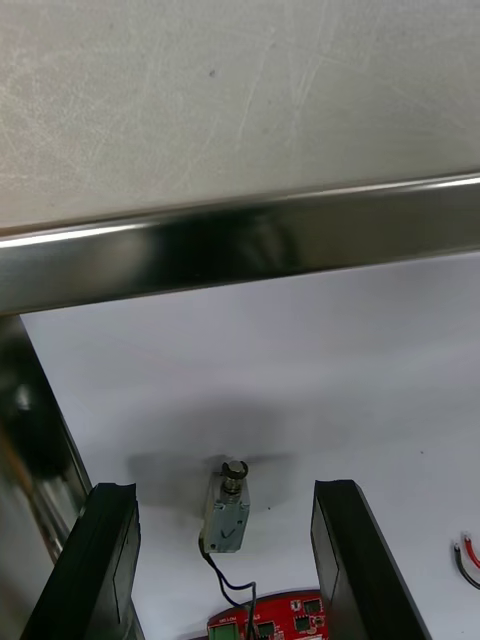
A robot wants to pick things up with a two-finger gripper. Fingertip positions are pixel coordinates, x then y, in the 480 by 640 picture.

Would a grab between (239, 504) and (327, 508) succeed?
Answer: No

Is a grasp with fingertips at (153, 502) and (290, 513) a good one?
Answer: Yes

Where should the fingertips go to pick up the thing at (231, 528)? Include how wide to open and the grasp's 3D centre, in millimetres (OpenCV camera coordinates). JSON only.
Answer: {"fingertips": [[166, 495], [281, 497]], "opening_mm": 34, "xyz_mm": [-2, 54, 113]}

